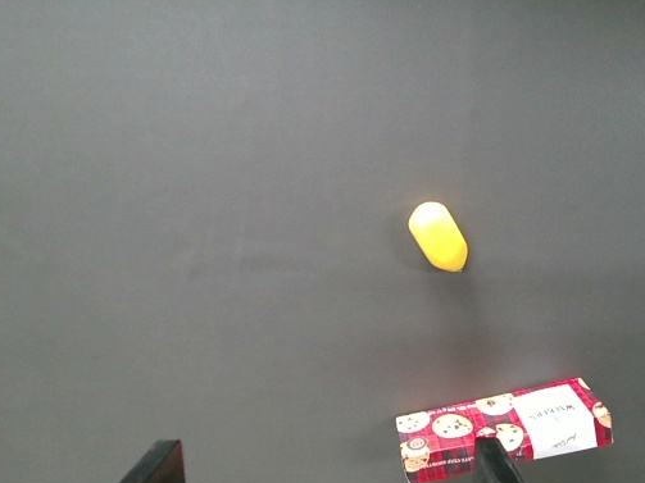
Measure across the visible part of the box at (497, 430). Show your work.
Real size ≈ 24.4 cm
Edges: (400, 451), (605, 408)
Size in pixels = √((605 − 400)² + (451 − 408)²) = 209 px
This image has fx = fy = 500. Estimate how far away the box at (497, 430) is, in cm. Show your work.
Depth = focal length × real size ÷ size in pixels = 500 × 24.4 ÷ 209 = 58.4 cm
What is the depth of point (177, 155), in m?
0.560
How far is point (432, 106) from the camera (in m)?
0.545
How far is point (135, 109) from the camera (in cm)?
54.9
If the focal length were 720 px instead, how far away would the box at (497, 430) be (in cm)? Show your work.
Depth = focal length × real size ÷ size in pixels = 720 × 24.4 ÷ 209 = 84.1 cm
